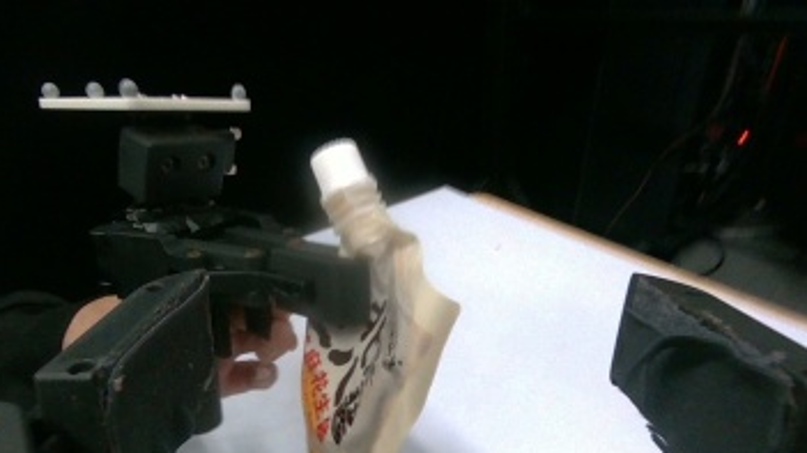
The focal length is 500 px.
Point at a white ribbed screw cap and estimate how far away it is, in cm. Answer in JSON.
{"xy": [341, 171], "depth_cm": 16.2}
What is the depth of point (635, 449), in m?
0.330
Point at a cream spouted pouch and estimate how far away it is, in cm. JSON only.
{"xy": [371, 362], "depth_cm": 15.4}
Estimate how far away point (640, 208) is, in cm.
150.7
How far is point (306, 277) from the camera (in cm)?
17.3
